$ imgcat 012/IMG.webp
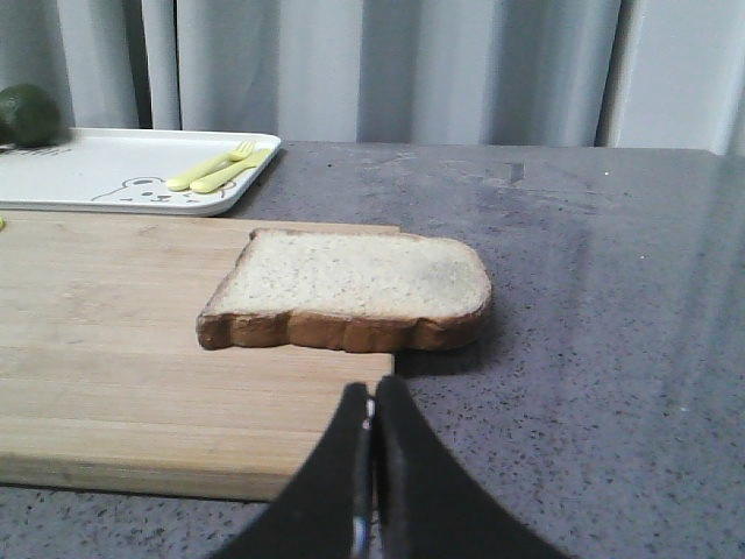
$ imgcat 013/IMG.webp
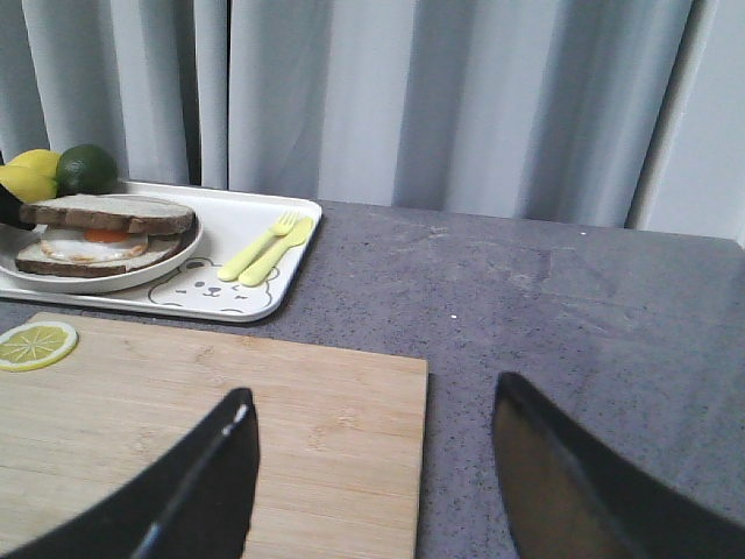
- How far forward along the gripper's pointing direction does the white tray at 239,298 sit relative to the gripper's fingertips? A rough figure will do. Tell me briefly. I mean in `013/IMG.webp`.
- 397 millimeters forward.
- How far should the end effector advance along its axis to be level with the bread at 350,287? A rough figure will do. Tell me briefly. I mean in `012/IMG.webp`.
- 171 millimeters along the approach axis.
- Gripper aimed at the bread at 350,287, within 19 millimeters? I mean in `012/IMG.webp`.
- no
